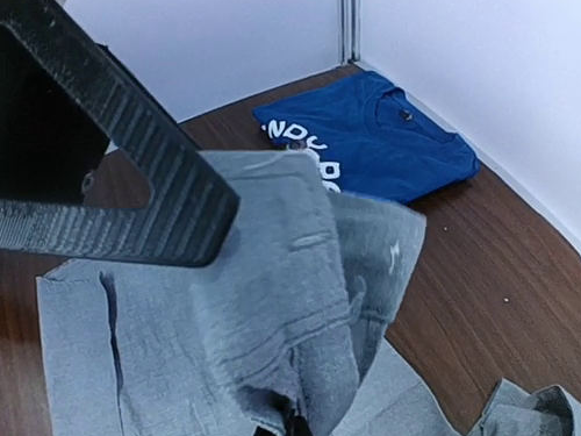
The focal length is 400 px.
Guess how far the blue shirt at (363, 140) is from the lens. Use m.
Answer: 0.517 metres.
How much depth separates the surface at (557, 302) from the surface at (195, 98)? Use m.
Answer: Around 0.282 metres deeper.
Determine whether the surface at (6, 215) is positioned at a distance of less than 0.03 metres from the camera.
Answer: No.
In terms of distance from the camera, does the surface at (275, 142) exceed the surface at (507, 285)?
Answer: Yes.
